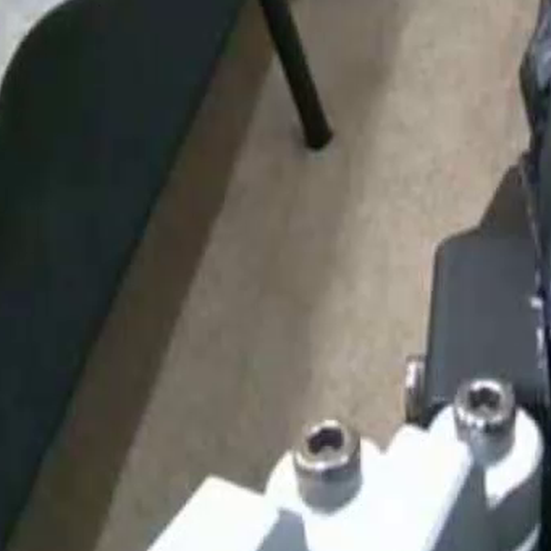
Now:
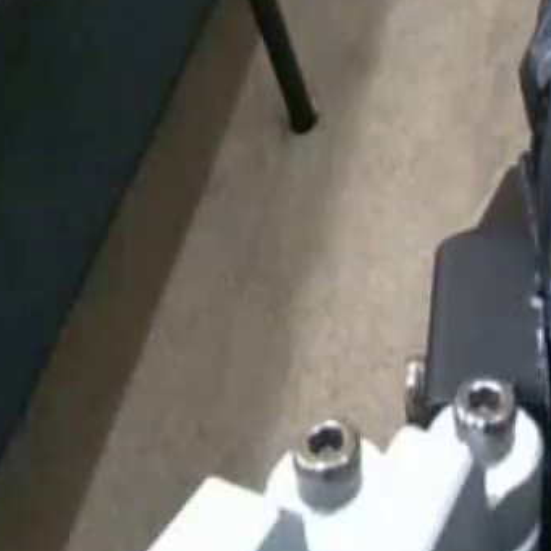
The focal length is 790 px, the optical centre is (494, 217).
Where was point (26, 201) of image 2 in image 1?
[56, 227]
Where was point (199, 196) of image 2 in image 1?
[216, 213]
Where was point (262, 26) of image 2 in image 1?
[277, 42]
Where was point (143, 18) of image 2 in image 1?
[166, 41]
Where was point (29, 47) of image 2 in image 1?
[59, 75]
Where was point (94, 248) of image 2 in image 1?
[121, 271]
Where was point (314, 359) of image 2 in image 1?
[333, 375]
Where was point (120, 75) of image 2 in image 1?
[144, 98]
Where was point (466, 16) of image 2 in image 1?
[479, 31]
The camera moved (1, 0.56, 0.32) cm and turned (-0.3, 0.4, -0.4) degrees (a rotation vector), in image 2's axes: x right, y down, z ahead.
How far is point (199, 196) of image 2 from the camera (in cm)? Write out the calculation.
In image 1: (216, 213)
Lens distortion: small
Without the rotation = (216, 213) rotated by (0.3, -0.4, 0.4) degrees = (210, 207)
Parallax in x = 210 − 199 = 11 px
Pixels from centre = 210 − 494 = -284 px
Depth = (focal length × move right − pixels from centre × move ahead) / parallax = (790 × 1 − (-284) × 0.32) / 11 = (790 − (-90.88)) / 11 = 880.88 / 11 = 80.1 cm
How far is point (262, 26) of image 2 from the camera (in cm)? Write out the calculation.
In image 1: (277, 42)
Lens distortion: small, but non-square pixels can throw off triangulation
Estimated depth ≈ 75.1 cm
